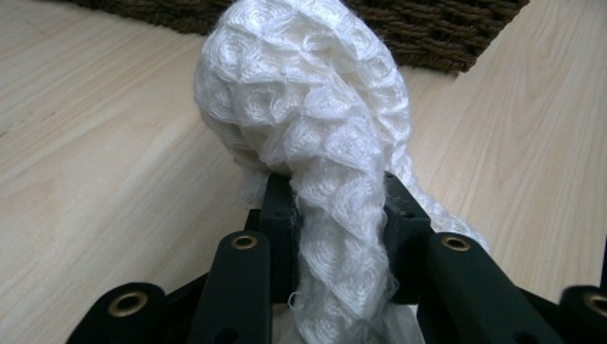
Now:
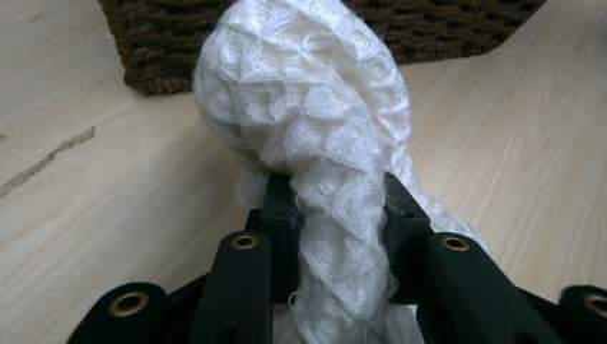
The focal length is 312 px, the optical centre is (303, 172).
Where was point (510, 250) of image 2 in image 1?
hidden
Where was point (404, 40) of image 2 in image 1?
hidden
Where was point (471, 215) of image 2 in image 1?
hidden
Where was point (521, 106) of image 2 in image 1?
[494, 113]
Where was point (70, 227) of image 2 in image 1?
out of view
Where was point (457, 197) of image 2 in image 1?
hidden
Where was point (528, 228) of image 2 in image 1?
[506, 254]
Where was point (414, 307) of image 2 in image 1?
on the gripper
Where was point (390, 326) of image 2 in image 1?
on the gripper
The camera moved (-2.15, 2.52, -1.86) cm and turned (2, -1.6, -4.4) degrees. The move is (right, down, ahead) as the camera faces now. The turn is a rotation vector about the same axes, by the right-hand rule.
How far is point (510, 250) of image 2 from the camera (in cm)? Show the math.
In image 1: hidden, so can't triangulate
Depth by eye ≈ 17.1 cm
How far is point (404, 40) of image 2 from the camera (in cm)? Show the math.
In image 1: hidden, so can't triangulate
Depth by eye ≈ 19.4 cm
